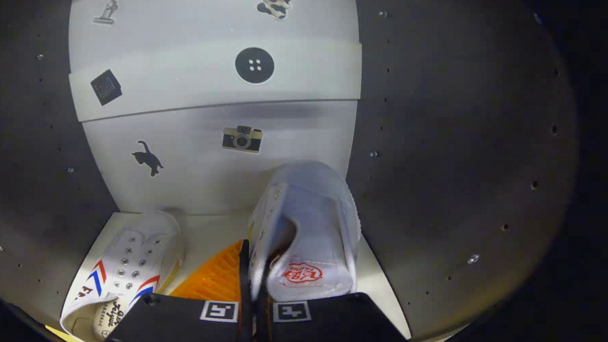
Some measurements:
Please tell me the depth of the point at [149, 106] as seen from the camera.
[A] 0.12 meters
[B] 0.18 meters
B
Need depth of the point at [364, 196] from the camera.
[A] 0.25 meters
[B] 0.12 meters
[C] 0.18 meters
[D] 0.09 meters
A
Is the point at [135, 224] nearer the camera than the point at [339, 12], or is it the reverse?
[A] the point at [135, 224]
[B] the point at [339, 12]
B
Which lies at a shorter distance from the camera: the point at [332, 43] or the point at [336, 116]?
[A] the point at [332, 43]
[B] the point at [336, 116]
A
What's the camera's distance to the point at [262, 126]?
[A] 0.23 meters
[B] 0.16 meters
A
Let me check the distance from the point at [339, 12] to the point at [336, 116].
[A] 0.60 meters
[B] 1.28 meters
[C] 0.28 meters
[D] 0.13 meters
D
